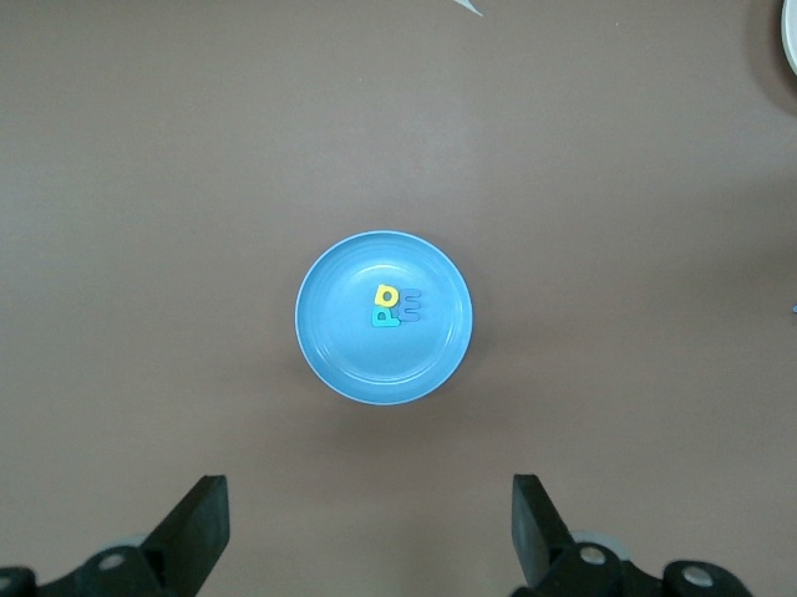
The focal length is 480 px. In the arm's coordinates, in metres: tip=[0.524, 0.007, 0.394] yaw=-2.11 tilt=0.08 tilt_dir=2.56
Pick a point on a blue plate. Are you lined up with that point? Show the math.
Blue plate: at (382, 304)
Going straight down, the gripper lands at: (394, 300)
Gap right in the image: about -0.013 m
Gap up in the image: about -0.004 m
Image right, in the arm's axes = (cos(yaw), sin(yaw)) = (cos(-2.11), sin(-2.11)) = (-0.513, -0.858)
Image up, in the arm's axes = (-sin(yaw), cos(yaw)) = (0.858, -0.513)
Move = gap right * image right + gap up * image up = -0.013 * (-0.513, -0.858) + (-0.004) * (0.858, -0.513) = (0.003, 0.013) m
New position = tip + move = (0.524, 0.007) + (0.003, 0.013) = (0.527, 0.020) m
Distance to move = sqrt(0.003^2 + 0.013^2) = 0.013 m
Lined up (within 0.02 m)? 0.013 < 0.02, so yes
